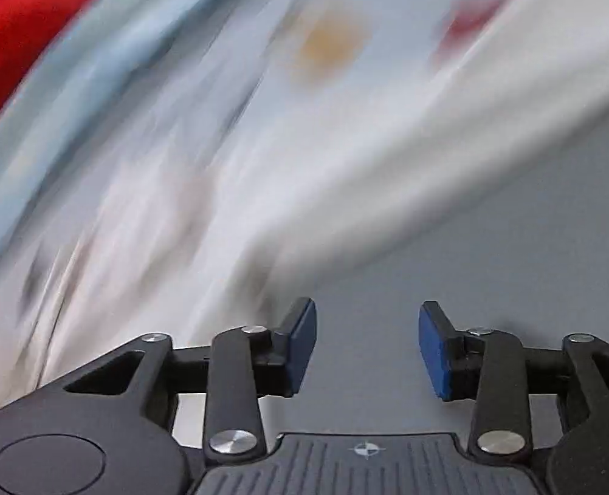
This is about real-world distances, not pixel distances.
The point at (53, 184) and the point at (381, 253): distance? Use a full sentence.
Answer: The point at (53, 184) and the point at (381, 253) sit about 517mm from each other.
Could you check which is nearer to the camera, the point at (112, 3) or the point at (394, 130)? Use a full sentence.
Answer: Between the point at (112, 3) and the point at (394, 130), the one that comes first in depth is the point at (394, 130).
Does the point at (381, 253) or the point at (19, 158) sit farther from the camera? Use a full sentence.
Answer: Between the point at (381, 253) and the point at (19, 158), the object deeper in the scene is the point at (19, 158).
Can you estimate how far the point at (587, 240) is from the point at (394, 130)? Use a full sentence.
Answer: A string stretched from the point at (394, 130) to the point at (587, 240) would measure 144mm.
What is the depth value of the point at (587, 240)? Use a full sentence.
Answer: The distance between the lens and the point at (587, 240) is 196mm.
